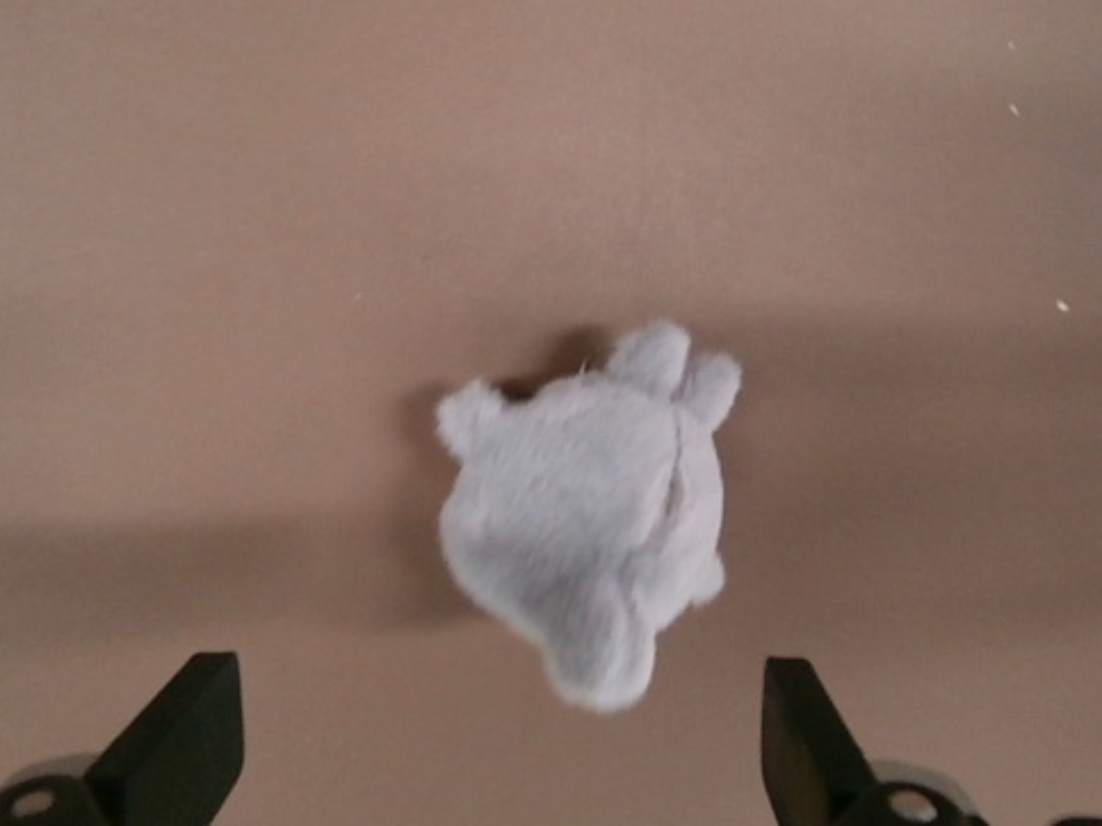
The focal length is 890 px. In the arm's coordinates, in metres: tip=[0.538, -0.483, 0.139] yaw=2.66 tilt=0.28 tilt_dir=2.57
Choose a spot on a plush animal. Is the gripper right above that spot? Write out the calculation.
Plush animal: pixel (589, 521)
Where the gripper would land: (411, 514)
Offset right in the picture ~ 0.044 m
Offset up in the picture ~ 0.009 m
Picture right, in the arm's axes = (cos(yaw), sin(yaw)) = (cos(2.66), sin(2.66)) = (-0.886, 0.463)
Picture up, in the arm's axes = (-sin(yaw), cos(yaw)) = (-0.463, -0.886)
Move = offset right * picture right + offset up * picture up = 0.044 * (-0.886, 0.463) + 0.009 * (-0.463, -0.886) = (-0.043, 0.012) m
New position = tip + move = (0.538, -0.483) + (-0.043, 0.012) = (0.495, -0.471) m
Distance to move = sqrt((-0.043)**2 + 0.012**2) = 0.045 m
Lined up (within 0.02 m)? 0.045 >= 0.02, so no
